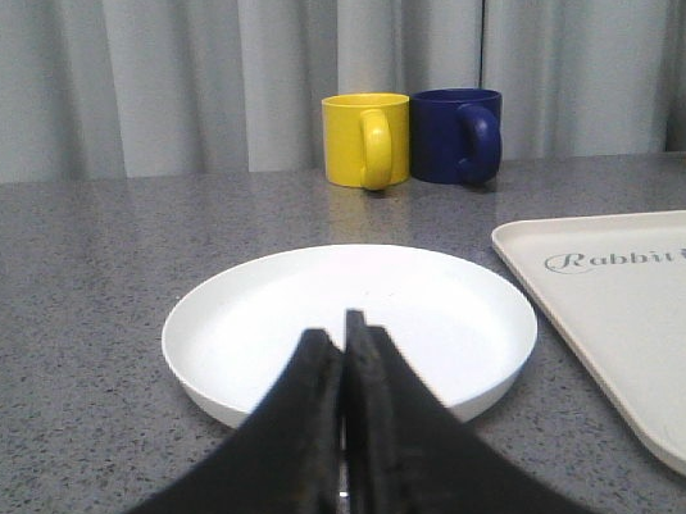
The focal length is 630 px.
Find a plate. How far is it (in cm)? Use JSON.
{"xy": [458, 321], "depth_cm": 34.2}
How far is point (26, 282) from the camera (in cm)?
42.7
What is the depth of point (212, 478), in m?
0.067
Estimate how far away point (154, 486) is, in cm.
23.7
